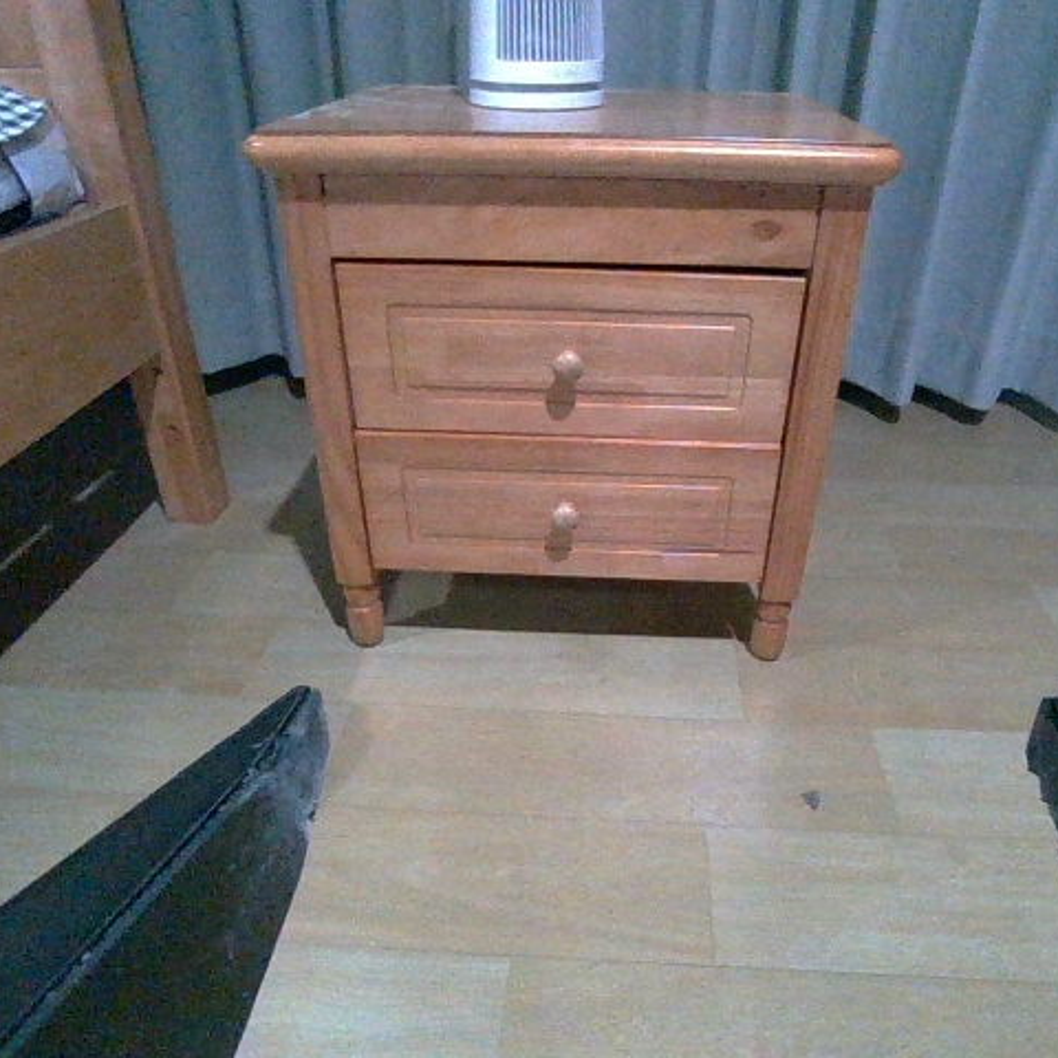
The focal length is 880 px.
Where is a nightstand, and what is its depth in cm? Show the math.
Pixel: (574, 318)
Edges: (307, 363), (838, 378)
Apparent span = √((838 − 307)² + (378 − 363)²) = 531 px
Physical span ≈ 42.6 cm
Distance from the camera = focal length × physical span ÷ apparent span = 880 × 42.6 ÷ 531 = 70.6 cm
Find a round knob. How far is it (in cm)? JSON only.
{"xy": [567, 364], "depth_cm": 70.2}
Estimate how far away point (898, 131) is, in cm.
113.3
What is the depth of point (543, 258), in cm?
66.2
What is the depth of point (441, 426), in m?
0.73
